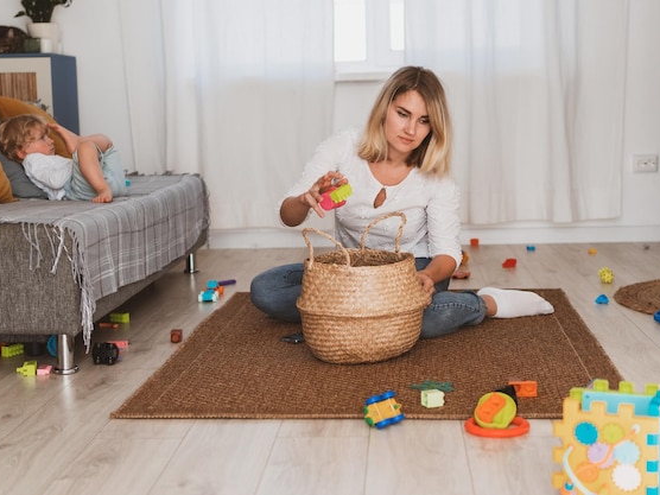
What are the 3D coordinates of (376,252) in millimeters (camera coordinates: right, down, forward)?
(128, 13, 2694)

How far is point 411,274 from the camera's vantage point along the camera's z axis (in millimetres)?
2490

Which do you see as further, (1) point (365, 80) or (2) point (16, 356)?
(1) point (365, 80)

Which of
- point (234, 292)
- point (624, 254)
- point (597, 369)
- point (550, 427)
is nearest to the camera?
point (550, 427)

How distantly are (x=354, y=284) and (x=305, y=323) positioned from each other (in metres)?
0.21

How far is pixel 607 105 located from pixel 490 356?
7.60ft

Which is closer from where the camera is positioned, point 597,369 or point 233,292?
point 597,369

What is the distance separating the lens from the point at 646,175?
4.69 m

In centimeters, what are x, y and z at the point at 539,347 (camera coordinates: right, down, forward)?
(57, 27, 271)

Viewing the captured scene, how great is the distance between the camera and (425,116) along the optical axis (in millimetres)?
2676

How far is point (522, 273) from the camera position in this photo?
398 cm

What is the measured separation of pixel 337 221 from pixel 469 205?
1774 millimetres

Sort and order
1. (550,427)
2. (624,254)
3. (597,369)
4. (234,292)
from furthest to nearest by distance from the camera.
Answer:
(624,254) > (234,292) > (597,369) > (550,427)

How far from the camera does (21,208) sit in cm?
295

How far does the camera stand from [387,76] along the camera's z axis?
4658mm

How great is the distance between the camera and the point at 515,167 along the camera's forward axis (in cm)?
461

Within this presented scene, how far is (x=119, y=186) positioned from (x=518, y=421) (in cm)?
180

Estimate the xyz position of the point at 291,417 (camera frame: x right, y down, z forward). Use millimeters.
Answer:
(-85, 374, 2175)

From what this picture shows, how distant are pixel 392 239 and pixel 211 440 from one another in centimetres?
107

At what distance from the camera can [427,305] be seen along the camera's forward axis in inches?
105

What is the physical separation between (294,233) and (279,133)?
0.51m

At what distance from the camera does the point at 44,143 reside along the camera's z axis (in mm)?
3464

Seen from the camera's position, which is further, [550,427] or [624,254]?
[624,254]
